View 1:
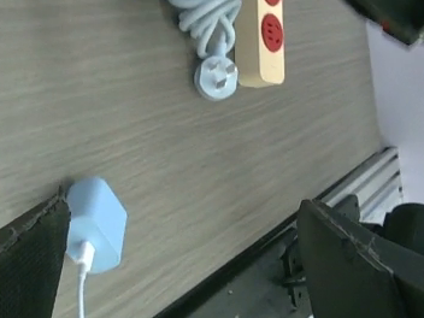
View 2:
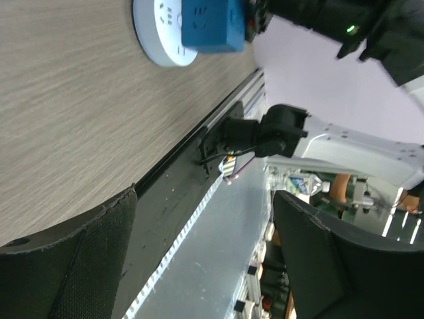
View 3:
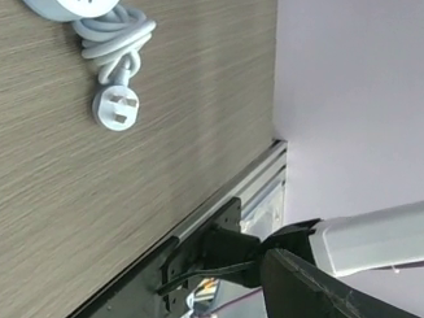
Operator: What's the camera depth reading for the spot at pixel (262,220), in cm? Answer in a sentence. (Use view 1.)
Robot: The camera sees the spot at pixel (262,220) at a depth of 49 cm.
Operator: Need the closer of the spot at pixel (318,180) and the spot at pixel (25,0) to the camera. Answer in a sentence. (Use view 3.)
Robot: In the depth comparison of the spot at pixel (318,180) and the spot at pixel (25,0), the closer one is the spot at pixel (25,0).
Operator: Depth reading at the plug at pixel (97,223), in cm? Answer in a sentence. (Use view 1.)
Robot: The depth at the plug at pixel (97,223) is 27 cm.
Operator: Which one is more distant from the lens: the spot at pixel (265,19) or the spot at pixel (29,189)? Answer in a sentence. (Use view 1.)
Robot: Of the spot at pixel (265,19) and the spot at pixel (29,189), the one farther from the camera is the spot at pixel (265,19).
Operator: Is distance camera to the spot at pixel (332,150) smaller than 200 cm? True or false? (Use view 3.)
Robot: true
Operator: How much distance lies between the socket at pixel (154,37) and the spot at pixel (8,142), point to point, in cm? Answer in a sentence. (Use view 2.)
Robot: The distance from the socket at pixel (154,37) to the spot at pixel (8,142) is 17 cm.
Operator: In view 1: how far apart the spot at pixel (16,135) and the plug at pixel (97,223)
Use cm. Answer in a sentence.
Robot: The real-world distance between the spot at pixel (16,135) and the plug at pixel (97,223) is approximately 7 cm.
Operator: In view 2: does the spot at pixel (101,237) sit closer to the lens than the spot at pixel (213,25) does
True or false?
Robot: true
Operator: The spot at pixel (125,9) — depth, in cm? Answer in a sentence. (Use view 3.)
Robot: The estimated depth of the spot at pixel (125,9) from the camera is 39 cm.
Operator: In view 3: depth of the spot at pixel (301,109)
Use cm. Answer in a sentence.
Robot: The range from the camera to the spot at pixel (301,109) is 85 cm.
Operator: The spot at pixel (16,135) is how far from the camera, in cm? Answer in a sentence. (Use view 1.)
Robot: Seen from the camera, the spot at pixel (16,135) lies at a depth of 28 cm.
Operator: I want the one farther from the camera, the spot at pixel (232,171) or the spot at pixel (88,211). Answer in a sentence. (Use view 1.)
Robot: Of the spot at pixel (232,171) and the spot at pixel (88,211), the one farther from the camera is the spot at pixel (232,171).
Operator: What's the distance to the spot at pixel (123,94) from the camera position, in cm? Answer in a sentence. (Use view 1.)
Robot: Relative to the camera, the spot at pixel (123,94) sits at a depth of 34 cm.
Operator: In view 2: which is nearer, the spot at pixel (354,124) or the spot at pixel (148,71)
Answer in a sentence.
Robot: Measured from the camera, the closer of the spot at pixel (354,124) and the spot at pixel (148,71) is the spot at pixel (148,71).
